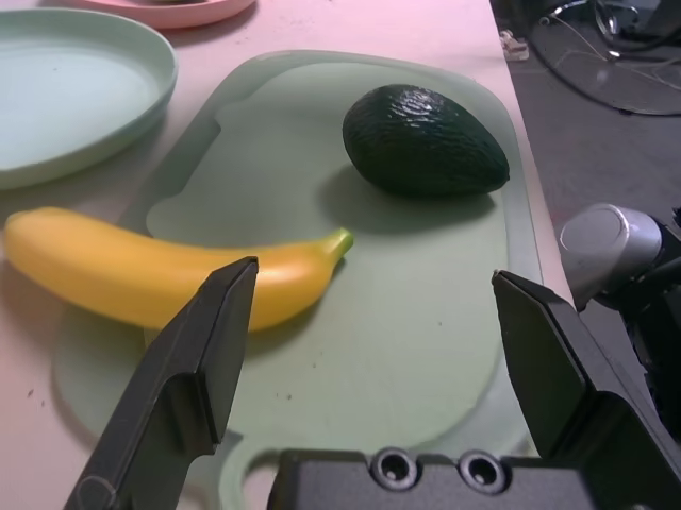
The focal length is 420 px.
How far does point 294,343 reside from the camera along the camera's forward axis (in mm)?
177

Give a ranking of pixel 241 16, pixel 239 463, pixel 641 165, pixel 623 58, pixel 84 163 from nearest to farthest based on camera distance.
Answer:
pixel 239 463
pixel 84 163
pixel 241 16
pixel 641 165
pixel 623 58

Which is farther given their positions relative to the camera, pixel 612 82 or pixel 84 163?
pixel 612 82

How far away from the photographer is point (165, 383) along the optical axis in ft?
0.24

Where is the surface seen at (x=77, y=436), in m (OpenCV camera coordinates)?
(-0.095, 0.065, 0.150)

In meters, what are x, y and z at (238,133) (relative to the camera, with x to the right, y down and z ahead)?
(-0.065, -0.081, 0.270)

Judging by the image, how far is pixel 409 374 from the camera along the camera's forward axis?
17.1 cm

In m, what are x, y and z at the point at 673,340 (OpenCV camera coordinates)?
(0.278, 0.069, 0.344)

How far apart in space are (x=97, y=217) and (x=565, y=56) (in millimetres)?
2431

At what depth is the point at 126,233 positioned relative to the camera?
0.569 feet

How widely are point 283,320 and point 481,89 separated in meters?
0.26

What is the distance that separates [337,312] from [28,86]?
0.878 ft

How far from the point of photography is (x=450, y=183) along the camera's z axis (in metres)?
0.22

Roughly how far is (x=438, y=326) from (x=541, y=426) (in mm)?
93

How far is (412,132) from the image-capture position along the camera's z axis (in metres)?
0.21

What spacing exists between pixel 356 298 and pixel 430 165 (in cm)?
8.0

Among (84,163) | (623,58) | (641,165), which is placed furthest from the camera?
(623,58)

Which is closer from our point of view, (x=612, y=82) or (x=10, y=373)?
(x=10, y=373)

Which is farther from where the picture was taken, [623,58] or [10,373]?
[623,58]

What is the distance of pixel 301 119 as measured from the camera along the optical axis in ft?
0.94

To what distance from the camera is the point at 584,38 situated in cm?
219.3

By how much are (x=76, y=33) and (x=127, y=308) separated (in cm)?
27.6

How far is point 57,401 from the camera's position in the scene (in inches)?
6.19
